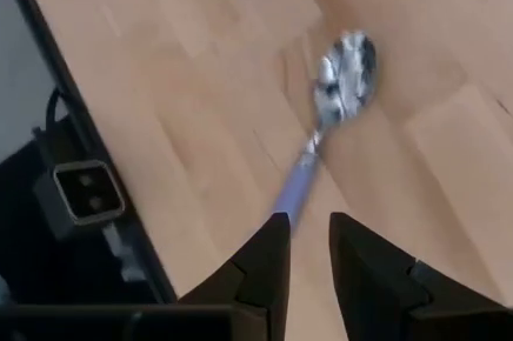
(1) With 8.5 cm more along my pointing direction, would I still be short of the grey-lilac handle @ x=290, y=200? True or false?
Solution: True
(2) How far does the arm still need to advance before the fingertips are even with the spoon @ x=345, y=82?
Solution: The along-axis distance from the fingertips to the spoon @ x=345, y=82 works out to 11.6 cm.
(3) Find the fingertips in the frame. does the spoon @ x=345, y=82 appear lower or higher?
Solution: In the frame, the spoon @ x=345, y=82 appears higher than the fingertips.
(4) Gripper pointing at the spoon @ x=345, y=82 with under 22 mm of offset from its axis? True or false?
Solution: False
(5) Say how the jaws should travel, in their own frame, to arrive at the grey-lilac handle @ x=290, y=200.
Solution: In the end effector's own frame, reaching the grey-lilac handle @ x=290, y=200 takes a move of 0.4 cm to the left, 5.1 cm down and 11.9 cm forward.
